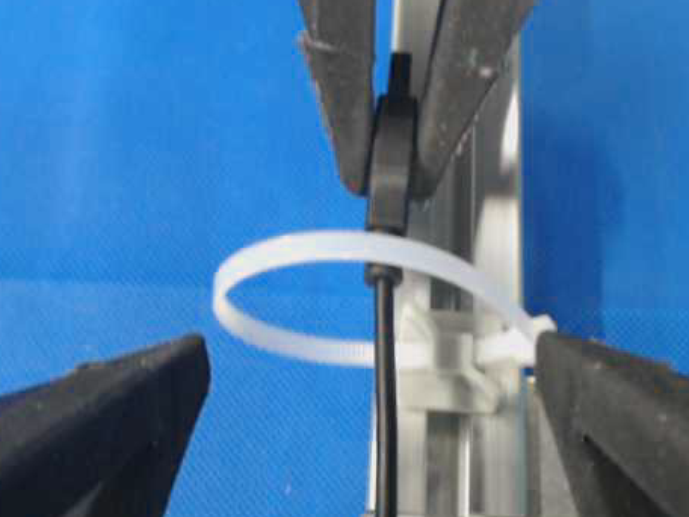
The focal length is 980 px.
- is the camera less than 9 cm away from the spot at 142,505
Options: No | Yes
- No
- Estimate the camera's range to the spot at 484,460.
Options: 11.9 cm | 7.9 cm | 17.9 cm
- 17.9 cm
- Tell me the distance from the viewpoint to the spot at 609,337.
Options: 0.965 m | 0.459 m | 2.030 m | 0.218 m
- 0.218 m
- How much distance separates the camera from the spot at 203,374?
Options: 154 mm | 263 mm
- 154 mm
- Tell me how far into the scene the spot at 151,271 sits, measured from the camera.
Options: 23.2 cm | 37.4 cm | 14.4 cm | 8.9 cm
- 23.2 cm
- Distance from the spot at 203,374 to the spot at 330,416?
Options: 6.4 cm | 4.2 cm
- 6.4 cm
